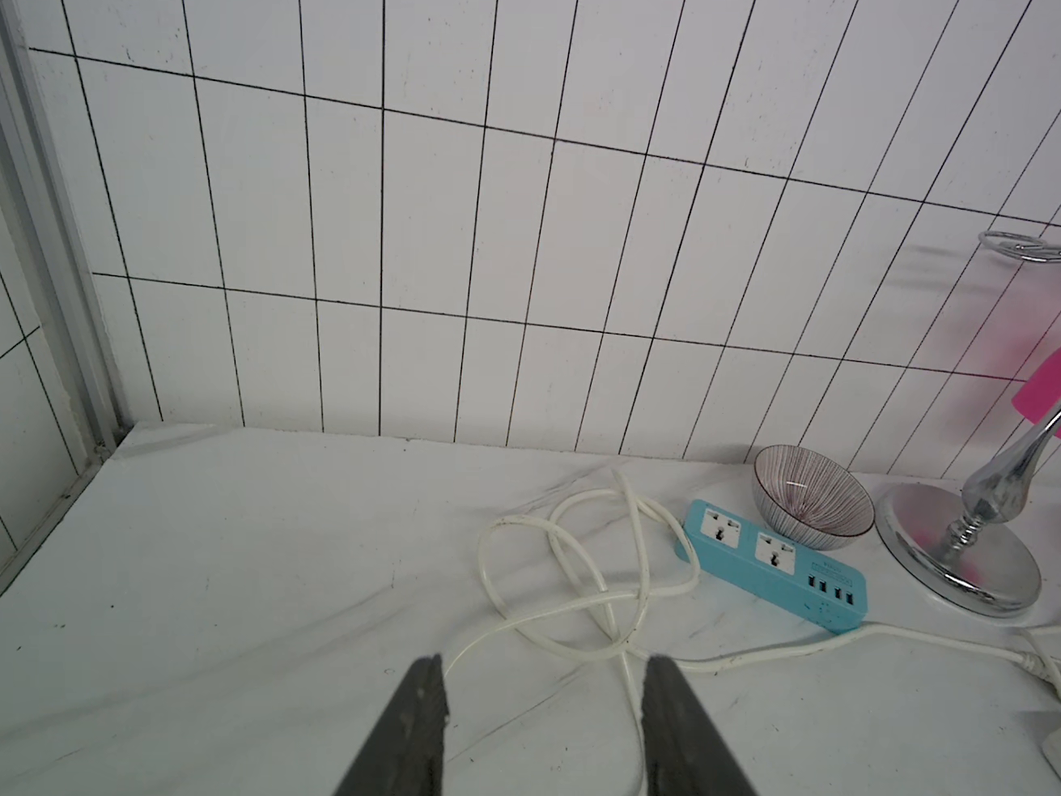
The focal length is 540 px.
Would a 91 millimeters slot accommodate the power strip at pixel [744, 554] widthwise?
yep
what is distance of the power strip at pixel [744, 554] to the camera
471 millimeters
